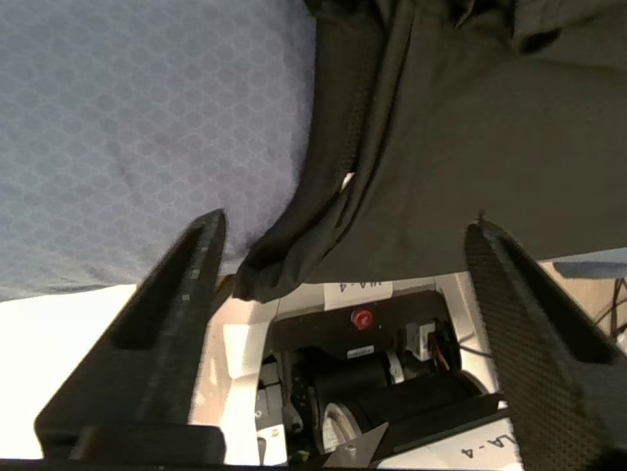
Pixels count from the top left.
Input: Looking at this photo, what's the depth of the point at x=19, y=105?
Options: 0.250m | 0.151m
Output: 0.151m
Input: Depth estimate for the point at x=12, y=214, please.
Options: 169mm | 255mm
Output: 169mm
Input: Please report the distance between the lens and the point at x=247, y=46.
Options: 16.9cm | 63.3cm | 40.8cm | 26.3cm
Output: 16.9cm
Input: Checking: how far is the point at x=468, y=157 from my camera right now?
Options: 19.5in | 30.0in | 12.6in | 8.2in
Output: 8.2in
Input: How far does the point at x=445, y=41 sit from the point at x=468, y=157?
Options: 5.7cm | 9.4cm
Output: 5.7cm
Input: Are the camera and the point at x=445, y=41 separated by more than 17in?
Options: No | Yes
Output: No
